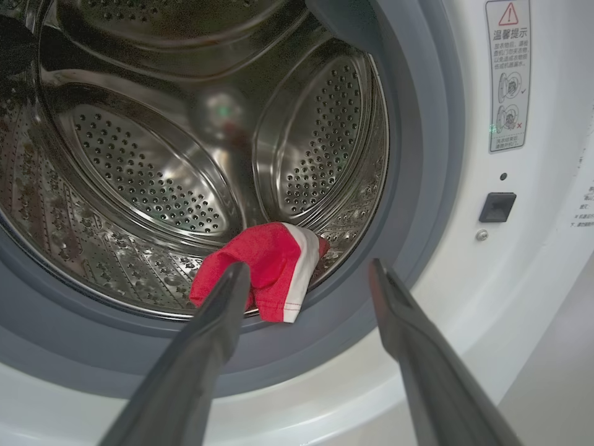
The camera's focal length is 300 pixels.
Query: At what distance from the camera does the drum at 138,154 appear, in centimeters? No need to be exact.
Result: Estimated at 51 cm.
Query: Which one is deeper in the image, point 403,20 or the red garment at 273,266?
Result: I'd go with the red garment at 273,266.
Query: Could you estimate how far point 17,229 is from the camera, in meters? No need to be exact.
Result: Around 0.25 m.
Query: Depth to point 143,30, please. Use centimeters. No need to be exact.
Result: Somewhere near 42 cm.
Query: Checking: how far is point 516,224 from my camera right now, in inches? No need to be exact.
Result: Around 8 in.
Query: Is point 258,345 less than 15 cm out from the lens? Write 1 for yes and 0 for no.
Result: 0
